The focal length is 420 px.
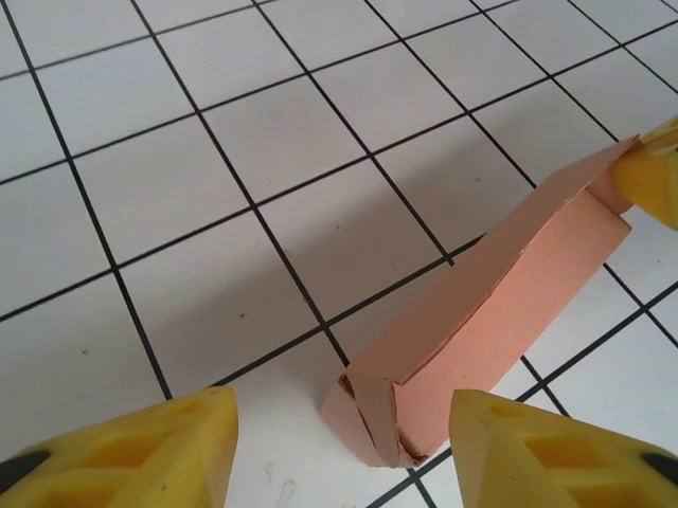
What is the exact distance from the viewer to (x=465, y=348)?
16.7cm

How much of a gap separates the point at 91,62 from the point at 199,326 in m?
0.252

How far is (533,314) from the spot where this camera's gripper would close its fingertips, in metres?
0.118

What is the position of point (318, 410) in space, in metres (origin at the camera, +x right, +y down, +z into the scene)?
(-0.011, 0.090, 0.244)

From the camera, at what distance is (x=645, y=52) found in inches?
16.11

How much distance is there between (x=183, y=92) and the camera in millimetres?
339

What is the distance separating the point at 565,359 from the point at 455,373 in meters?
0.145

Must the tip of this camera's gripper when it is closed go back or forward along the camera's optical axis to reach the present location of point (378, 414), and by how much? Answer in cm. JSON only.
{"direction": "forward", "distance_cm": 5.9}

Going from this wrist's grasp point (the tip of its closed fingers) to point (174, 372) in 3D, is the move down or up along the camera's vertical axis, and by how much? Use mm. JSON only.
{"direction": "down", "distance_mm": 34}

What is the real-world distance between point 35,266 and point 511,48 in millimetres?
434

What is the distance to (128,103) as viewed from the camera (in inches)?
12.99

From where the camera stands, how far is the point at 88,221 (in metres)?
0.284

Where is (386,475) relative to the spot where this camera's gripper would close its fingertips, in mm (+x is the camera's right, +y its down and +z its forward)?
(26, 88, 138)

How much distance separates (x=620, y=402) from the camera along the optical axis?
259 mm

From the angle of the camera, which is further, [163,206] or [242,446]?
[163,206]

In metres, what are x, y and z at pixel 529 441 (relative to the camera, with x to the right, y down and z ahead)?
(0.032, 0.031, 0.069)

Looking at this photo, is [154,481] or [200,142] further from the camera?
[200,142]

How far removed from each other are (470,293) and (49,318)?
248 millimetres

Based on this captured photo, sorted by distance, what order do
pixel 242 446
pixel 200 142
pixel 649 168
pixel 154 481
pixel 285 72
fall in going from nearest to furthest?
pixel 154 481 → pixel 649 168 → pixel 242 446 → pixel 200 142 → pixel 285 72

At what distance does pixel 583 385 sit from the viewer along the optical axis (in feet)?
0.858

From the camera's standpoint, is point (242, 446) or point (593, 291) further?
point (593, 291)

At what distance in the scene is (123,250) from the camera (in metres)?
0.277

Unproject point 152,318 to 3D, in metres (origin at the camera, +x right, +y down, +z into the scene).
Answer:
(-0.115, 0.038, 0.259)

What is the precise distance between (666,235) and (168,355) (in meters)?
0.366

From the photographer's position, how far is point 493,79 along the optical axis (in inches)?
14.76

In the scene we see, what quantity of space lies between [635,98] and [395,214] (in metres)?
0.267

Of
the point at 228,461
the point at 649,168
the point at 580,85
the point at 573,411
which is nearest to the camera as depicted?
the point at 228,461
